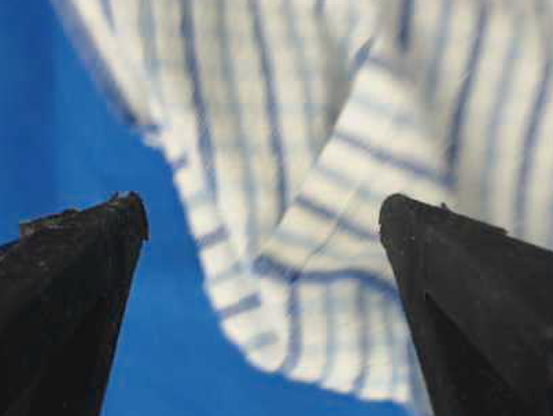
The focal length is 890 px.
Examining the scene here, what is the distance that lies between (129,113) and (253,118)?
0.047 metres

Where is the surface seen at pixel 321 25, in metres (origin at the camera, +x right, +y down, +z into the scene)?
(0.015, -0.059, 0.287)

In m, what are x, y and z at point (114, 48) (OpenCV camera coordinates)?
(-0.054, -0.053, 0.294)

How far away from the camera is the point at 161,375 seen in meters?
0.298

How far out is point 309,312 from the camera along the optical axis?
28.6cm

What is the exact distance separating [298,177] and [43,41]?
100 mm

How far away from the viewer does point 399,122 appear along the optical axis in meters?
0.277

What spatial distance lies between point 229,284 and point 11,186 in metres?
0.081

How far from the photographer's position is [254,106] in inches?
11.06

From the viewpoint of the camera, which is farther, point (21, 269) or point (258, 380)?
point (258, 380)

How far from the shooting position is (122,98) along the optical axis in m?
0.298

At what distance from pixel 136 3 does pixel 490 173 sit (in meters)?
0.132

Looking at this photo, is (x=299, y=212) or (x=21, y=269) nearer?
(x=21, y=269)

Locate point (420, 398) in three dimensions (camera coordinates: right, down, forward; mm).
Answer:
(47, 63, 297)

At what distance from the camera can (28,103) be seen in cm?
30.0

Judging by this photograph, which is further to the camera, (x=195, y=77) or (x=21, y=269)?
(x=195, y=77)

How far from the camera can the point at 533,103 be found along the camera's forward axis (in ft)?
1.004

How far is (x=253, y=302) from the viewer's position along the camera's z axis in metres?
0.288

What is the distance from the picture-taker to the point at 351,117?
27.7cm

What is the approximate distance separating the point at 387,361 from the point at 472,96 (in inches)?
3.72
